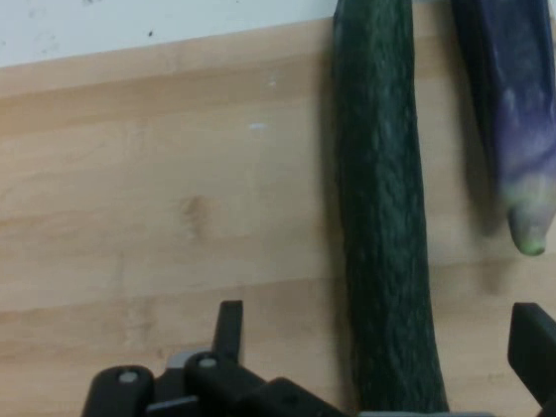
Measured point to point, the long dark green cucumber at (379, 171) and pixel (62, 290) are 16 cm apart.
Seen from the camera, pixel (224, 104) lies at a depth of 30 cm.
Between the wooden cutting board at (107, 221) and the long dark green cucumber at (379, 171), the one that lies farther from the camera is the wooden cutting board.
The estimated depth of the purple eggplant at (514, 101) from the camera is 25 cm.
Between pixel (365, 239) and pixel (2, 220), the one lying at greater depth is pixel (2, 220).
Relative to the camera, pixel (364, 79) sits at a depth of 25 cm.
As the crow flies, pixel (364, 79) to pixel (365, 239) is 7 cm.
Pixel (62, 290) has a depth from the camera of 28 cm.
